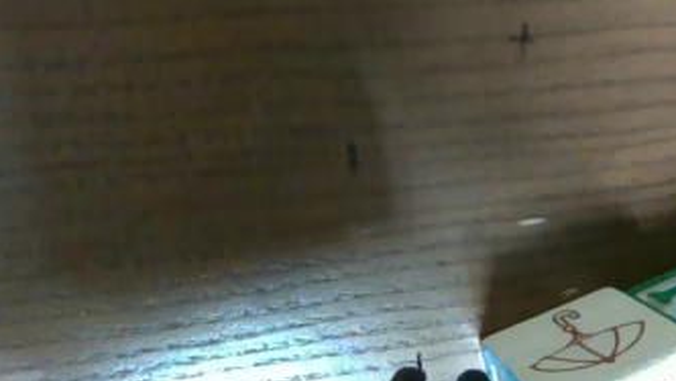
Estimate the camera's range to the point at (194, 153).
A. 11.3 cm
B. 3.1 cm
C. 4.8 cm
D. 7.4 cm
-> A
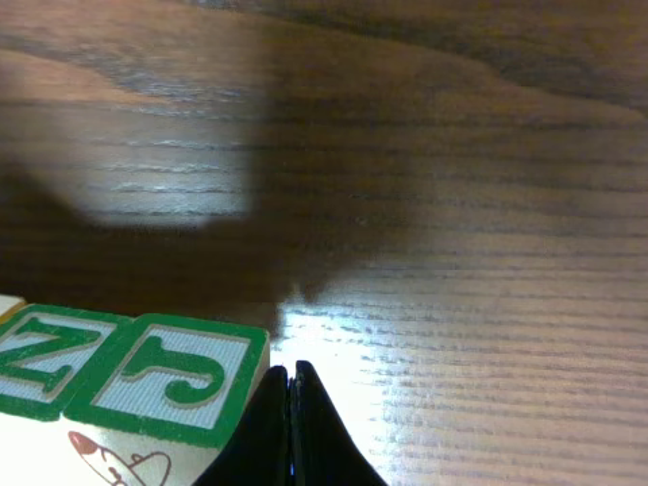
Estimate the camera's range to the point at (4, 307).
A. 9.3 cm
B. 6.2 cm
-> A
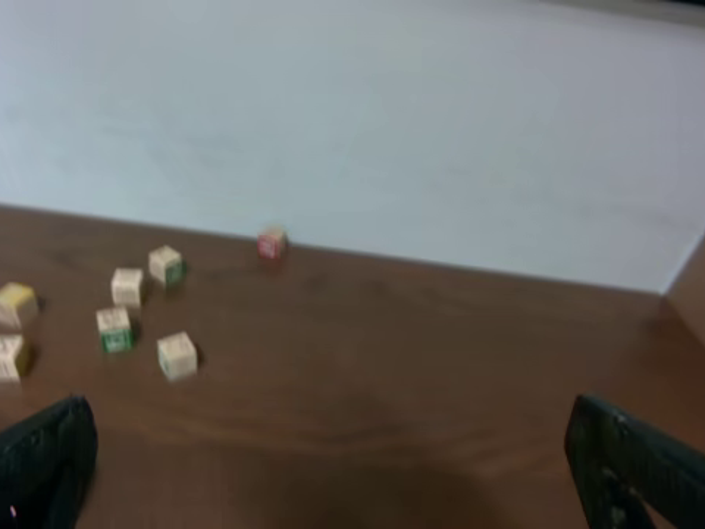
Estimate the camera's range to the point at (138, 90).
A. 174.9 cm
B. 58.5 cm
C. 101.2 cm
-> B
